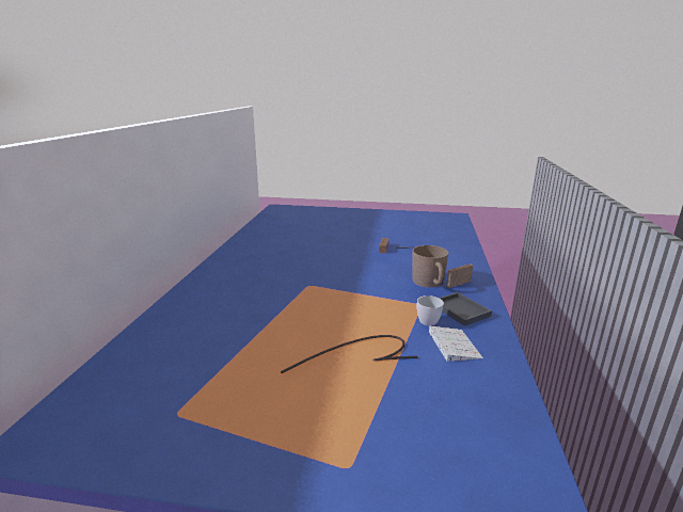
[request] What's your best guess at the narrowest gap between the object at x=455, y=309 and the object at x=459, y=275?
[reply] about 5 cm
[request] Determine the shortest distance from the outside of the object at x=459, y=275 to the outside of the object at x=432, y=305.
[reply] about 15 cm
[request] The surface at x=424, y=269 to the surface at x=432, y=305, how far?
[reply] about 14 cm
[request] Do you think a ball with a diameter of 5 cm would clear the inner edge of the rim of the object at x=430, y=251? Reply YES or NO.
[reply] YES
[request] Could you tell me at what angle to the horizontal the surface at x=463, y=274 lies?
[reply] about 89 deg
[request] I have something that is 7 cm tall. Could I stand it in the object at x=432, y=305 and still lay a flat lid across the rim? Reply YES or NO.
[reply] NO
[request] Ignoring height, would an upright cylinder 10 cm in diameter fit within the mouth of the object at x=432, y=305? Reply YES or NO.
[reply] NO
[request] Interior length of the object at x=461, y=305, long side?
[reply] about 9 cm
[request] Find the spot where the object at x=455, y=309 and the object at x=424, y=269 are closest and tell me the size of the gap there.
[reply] about 4 cm
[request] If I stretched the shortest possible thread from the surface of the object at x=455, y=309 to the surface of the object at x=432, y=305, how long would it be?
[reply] about 3 cm
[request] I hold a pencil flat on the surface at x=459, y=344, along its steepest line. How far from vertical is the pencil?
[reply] about 78 deg
